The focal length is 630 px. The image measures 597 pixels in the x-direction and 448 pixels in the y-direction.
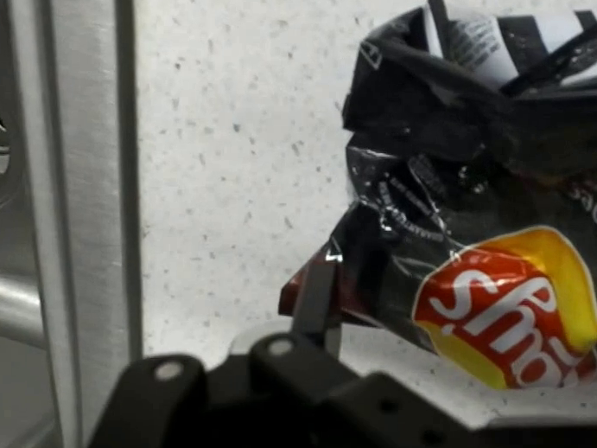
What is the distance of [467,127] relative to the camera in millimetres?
141

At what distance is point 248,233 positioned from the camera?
0.771 ft

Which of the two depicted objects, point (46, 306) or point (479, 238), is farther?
point (46, 306)

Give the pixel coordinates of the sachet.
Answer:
(497, 163)

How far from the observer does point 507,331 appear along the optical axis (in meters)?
0.16

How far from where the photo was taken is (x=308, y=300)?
13.9 cm

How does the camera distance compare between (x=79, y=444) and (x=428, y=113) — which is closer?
(x=428, y=113)

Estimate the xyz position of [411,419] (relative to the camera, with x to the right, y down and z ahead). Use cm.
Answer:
(1.6, 2.7, 8.6)

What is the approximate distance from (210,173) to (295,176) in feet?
0.10

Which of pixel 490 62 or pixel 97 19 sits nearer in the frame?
pixel 490 62

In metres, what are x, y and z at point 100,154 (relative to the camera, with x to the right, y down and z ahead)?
(-0.070, -0.025, 0.238)

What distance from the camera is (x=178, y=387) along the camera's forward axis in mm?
106

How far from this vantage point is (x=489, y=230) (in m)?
0.17

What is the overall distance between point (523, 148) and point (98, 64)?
0.15 meters

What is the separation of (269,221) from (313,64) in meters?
0.06

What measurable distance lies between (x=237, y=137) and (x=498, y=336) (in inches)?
4.30

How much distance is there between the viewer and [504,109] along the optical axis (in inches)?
5.06

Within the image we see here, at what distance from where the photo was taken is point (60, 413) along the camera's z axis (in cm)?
32.7
